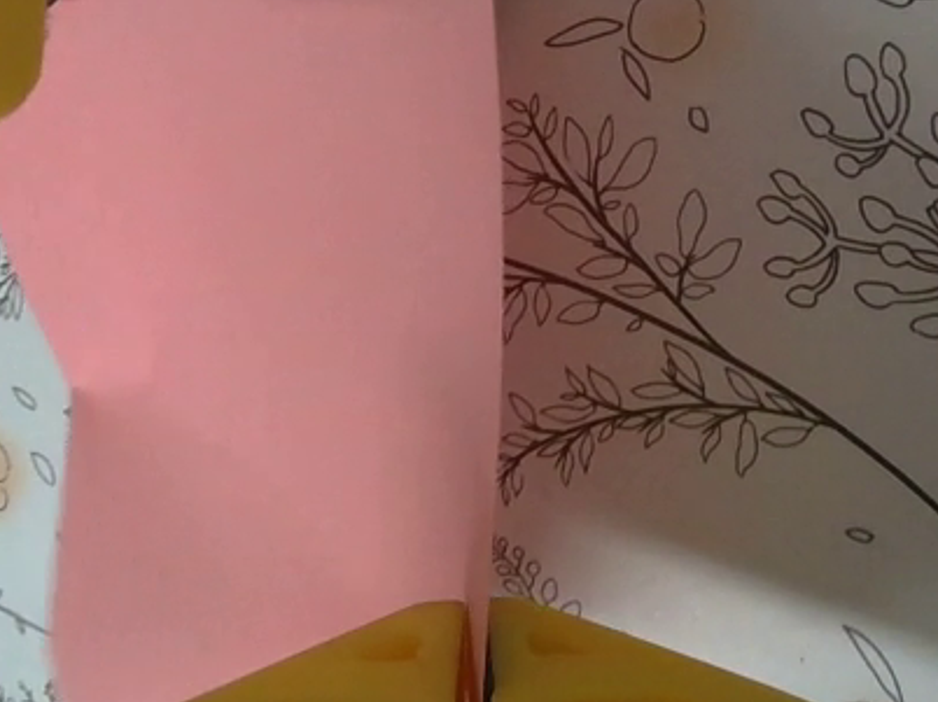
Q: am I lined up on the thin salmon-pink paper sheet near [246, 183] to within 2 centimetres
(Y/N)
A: N
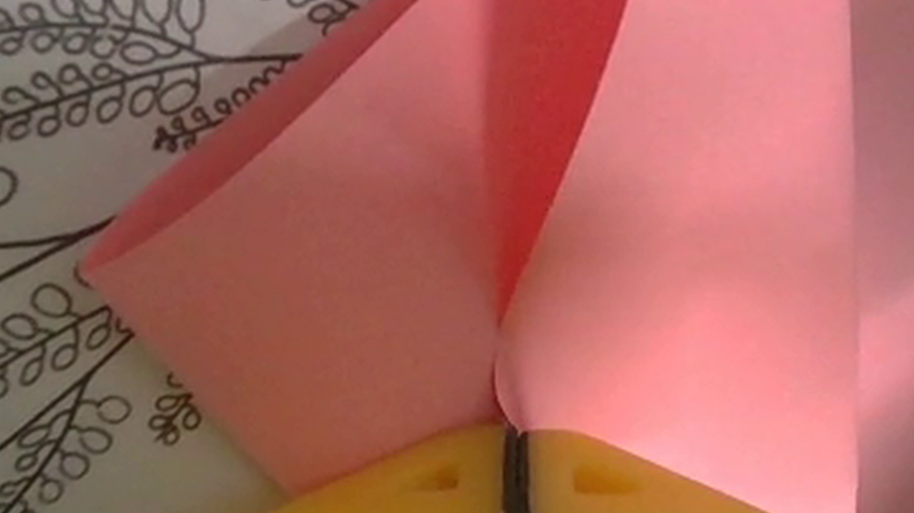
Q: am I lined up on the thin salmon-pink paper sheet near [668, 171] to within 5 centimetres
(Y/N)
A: Y
